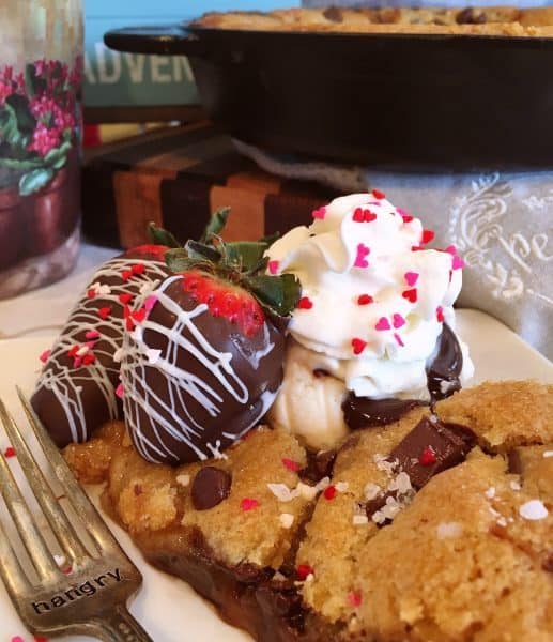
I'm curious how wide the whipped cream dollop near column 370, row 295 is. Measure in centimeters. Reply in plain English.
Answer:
Side to side, the width of the whipped cream dollop near column 370, row 295 is about 4.6 cm.
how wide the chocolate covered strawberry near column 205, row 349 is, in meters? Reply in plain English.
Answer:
To grasp the chocolate covered strawberry near column 205, row 349, the gripper must open about 0.033 m.
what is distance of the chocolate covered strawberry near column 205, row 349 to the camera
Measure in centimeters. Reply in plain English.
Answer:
Looking through the camera, the chocolate covered strawberry near column 205, row 349 is about 24.0 cm away.
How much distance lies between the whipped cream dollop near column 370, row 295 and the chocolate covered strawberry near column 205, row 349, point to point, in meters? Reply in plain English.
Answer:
The whipped cream dollop near column 370, row 295 and the chocolate covered strawberry near column 205, row 349 are 0.040 m apart.
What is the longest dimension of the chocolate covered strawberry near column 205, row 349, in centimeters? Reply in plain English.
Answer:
Taking its longest dimension, the chocolate covered strawberry near column 205, row 349 measures about 4.8 cm.
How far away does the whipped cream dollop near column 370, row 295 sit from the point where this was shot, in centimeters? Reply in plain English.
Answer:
In camera coordinates, the whipped cream dollop near column 370, row 295 has a depth of 25.5 cm.
